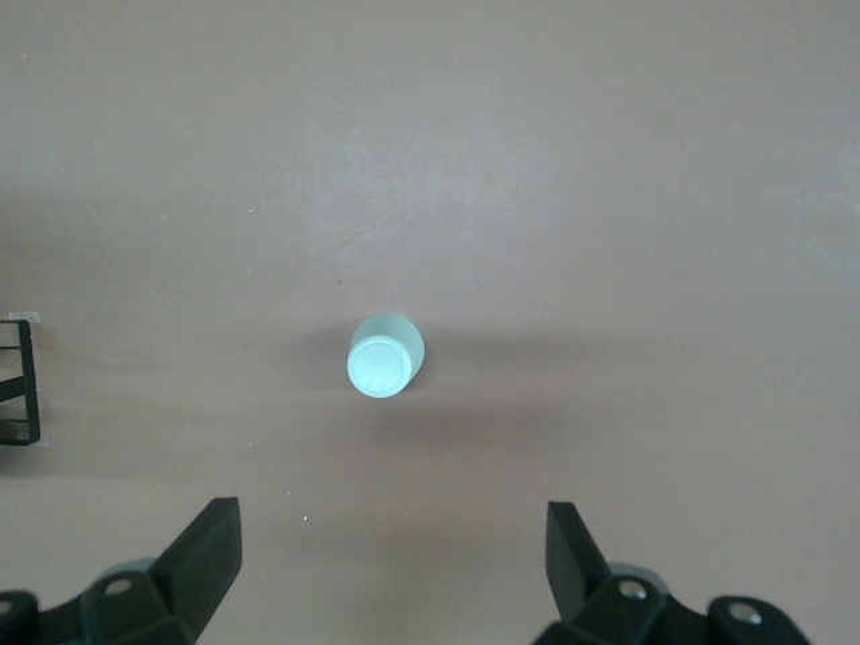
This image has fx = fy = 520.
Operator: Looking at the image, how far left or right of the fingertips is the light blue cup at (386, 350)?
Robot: 0.027 m left.
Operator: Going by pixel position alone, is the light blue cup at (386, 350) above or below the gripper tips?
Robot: Above.
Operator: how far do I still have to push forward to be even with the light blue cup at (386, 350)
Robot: Roughly 0.284 m.
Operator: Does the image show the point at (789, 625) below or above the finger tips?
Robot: Below.
